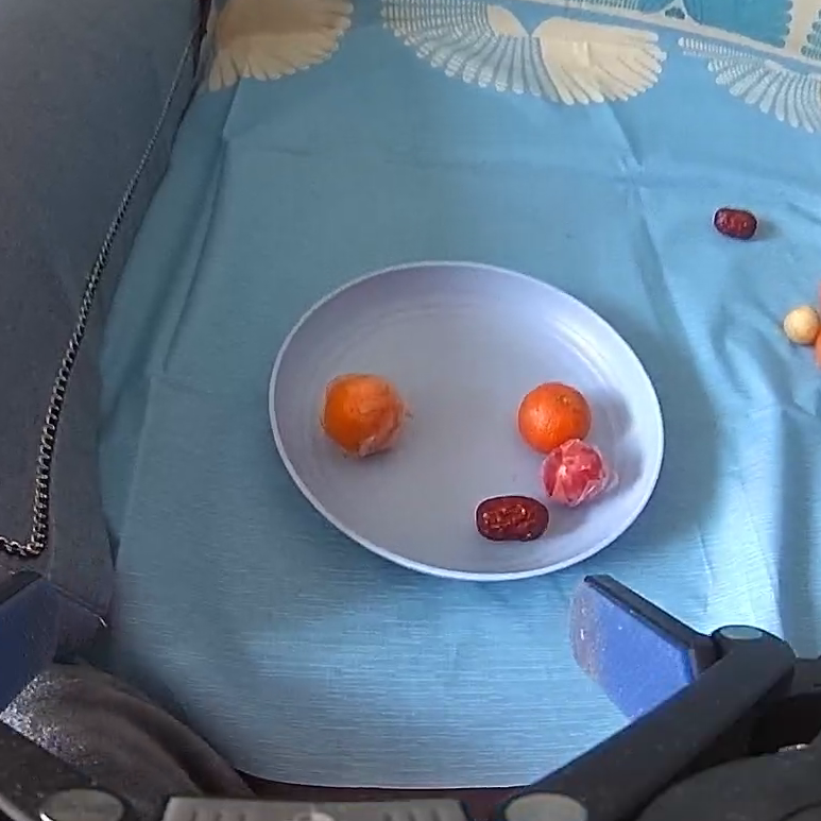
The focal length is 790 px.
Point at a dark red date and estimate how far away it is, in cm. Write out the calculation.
Position in the image: (503, 516)
Endpoints: (476, 518), (549, 518)
Apparent span = 549 − 476 = 73 px
Physical span ≈ 3.4 cm
Depth = focal length × physical span ÷ apparent span = 790 × 3.4 ÷ 73 = 36.8 cm
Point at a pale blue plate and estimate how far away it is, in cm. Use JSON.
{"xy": [462, 339], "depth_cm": 42.5}
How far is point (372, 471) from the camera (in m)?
0.37
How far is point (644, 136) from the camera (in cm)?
57.1
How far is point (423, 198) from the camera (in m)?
0.52
